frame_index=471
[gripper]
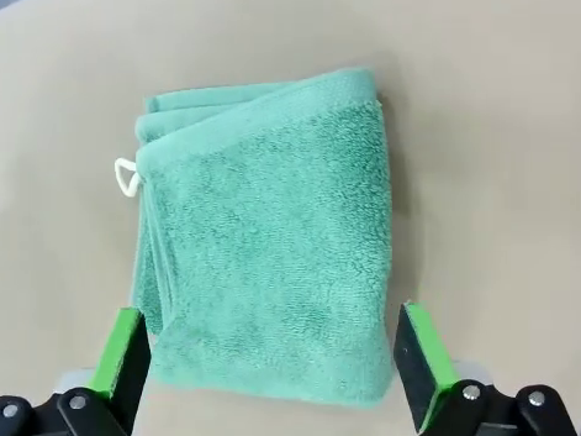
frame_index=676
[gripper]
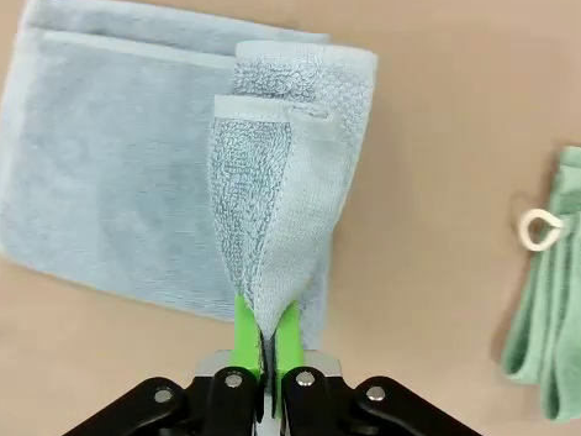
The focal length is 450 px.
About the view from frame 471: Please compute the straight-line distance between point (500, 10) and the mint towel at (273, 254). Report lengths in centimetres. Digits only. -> 19.1
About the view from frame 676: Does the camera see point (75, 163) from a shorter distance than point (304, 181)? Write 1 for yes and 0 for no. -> 0
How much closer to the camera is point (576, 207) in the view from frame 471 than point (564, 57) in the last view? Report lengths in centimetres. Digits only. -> 3.8
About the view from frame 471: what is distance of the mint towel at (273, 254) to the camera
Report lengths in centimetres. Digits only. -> 25.3
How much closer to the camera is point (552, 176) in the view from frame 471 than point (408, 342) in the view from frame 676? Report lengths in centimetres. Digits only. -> 7.9
